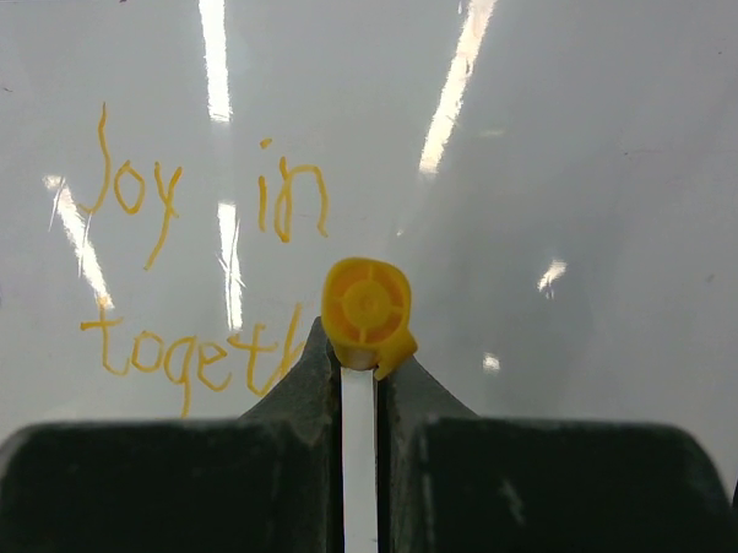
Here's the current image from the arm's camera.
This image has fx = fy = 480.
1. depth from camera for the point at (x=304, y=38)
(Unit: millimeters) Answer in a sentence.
The z-distance from the camera to the point at (x=304, y=38) is 193 millimeters.
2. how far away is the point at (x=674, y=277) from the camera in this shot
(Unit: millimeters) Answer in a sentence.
The point at (x=674, y=277) lies at roughly 184 millimeters from the camera.
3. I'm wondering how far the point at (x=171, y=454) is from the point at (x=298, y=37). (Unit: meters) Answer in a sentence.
The 3D distance between the point at (x=298, y=37) and the point at (x=171, y=454) comes to 0.19 meters.
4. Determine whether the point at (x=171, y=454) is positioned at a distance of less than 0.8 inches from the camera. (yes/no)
no
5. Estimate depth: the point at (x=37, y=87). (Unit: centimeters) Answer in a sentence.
The distance between the lens and the point at (x=37, y=87) is 22 centimeters.
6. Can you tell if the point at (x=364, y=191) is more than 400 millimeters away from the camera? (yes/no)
no
